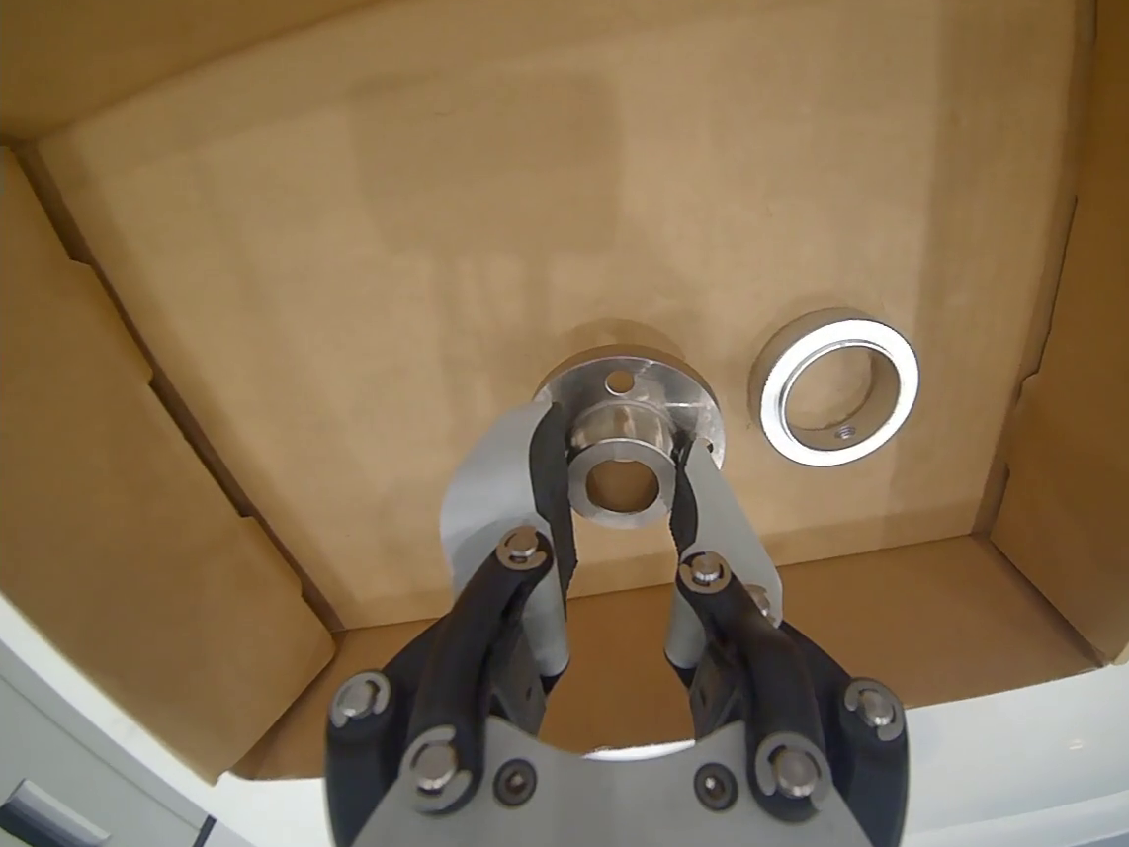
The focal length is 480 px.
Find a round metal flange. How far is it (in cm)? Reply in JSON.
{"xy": [813, 337], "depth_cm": 13.7}
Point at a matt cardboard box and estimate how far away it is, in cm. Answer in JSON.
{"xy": [320, 196], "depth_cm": 12.7}
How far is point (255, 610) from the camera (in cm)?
17.3
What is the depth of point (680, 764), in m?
0.061
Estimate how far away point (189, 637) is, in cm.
15.3
